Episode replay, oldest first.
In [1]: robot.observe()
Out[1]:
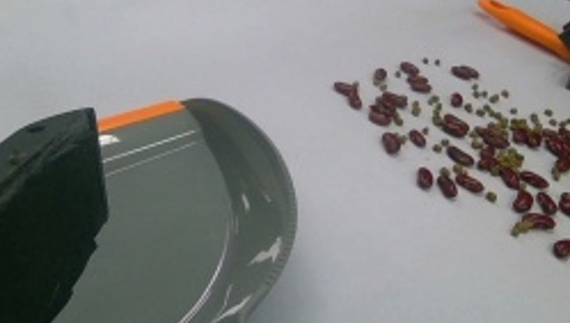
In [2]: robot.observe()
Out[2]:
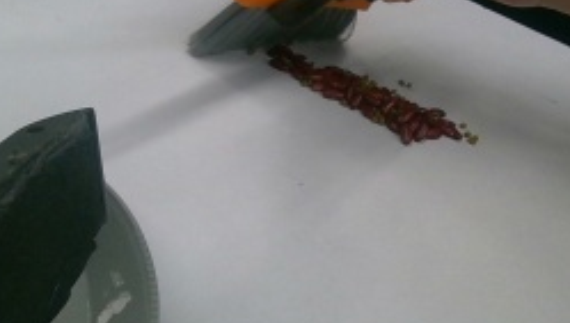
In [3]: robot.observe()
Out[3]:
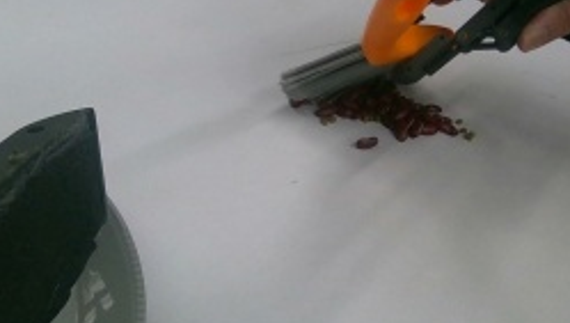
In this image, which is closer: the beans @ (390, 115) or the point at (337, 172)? The point at (337, 172)
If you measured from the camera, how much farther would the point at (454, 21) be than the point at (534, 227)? 21.6 centimeters
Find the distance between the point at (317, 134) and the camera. 30.8 centimeters
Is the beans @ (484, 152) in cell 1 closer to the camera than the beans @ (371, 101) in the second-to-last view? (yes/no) Yes
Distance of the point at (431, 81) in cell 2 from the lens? 40.5 centimeters
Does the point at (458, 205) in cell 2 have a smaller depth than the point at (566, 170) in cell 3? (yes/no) Yes
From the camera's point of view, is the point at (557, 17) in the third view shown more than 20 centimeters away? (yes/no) Yes
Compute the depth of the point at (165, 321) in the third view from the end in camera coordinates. 17.8 centimeters
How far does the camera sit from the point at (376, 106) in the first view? 30.7 centimeters
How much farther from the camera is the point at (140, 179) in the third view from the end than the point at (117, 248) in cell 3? 3.6 centimeters
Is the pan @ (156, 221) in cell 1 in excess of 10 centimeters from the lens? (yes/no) Yes
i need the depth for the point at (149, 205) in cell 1 21.5 centimeters
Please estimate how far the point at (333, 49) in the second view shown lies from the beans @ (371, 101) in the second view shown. 7.4 centimeters
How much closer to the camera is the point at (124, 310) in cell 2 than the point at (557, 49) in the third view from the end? 24.2 centimeters
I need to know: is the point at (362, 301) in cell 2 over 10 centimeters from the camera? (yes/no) Yes
